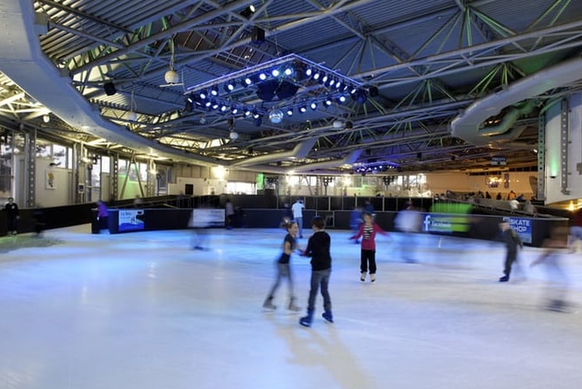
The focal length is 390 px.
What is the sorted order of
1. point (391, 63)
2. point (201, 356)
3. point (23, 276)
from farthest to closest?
point (391, 63) > point (23, 276) > point (201, 356)

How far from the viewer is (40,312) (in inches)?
211

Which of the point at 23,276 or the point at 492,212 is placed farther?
the point at 492,212

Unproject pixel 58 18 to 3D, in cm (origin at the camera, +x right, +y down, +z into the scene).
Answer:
(-462, -350, 779)

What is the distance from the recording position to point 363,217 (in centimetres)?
763

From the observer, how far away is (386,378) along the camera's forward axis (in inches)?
138

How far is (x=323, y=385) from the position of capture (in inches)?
133

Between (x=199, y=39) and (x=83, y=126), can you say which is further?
(x=83, y=126)

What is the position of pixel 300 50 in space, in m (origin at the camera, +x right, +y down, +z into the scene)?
(0.27, -4.08, 11.15)

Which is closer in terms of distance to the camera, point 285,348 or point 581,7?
point 285,348

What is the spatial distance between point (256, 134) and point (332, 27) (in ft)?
49.9

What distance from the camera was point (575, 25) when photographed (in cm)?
825

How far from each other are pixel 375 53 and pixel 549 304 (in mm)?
8020

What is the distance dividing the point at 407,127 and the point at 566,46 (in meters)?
12.9

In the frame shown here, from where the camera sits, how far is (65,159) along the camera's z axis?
24.0 metres

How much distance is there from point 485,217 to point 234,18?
12.2 meters

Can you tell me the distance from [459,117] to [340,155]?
15.2m

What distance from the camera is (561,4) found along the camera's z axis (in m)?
8.89

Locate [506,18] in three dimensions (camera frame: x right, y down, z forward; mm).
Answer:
(5117, -4197, 9411)

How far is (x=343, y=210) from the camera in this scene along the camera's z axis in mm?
22010

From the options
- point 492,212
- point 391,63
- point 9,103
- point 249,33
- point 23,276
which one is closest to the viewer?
point 23,276

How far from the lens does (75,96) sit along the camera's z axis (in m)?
11.1

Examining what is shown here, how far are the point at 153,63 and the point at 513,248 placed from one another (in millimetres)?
10645
